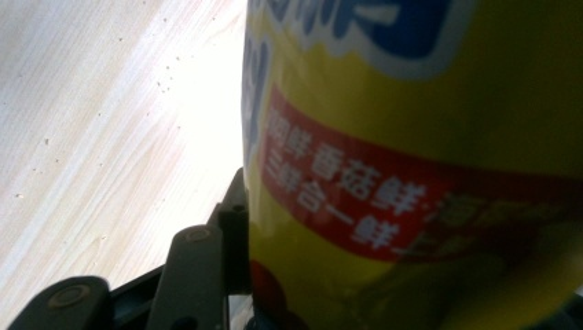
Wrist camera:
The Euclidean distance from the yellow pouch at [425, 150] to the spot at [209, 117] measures 29.7 cm.
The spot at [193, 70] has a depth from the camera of 26.4 cm.
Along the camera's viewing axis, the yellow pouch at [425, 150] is 4.7 cm out.
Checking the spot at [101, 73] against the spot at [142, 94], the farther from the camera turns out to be the spot at [142, 94].
